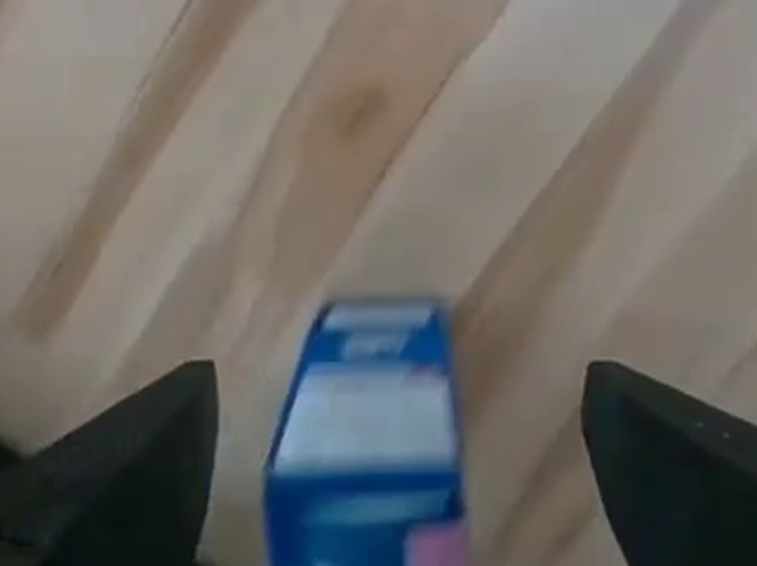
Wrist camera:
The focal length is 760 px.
Operator: How far must the end effector travel sideways and vertically to aim directly at the blue cereal box at (363, 466)? Answer in inches. Positive means right and up.
Robot: (-0.2, -1.4)
Operator: fingertips to the blue cereal box at (363, 466), forward component along the gripper's pointing direction only? Answer in inches.
Robot: 1.3
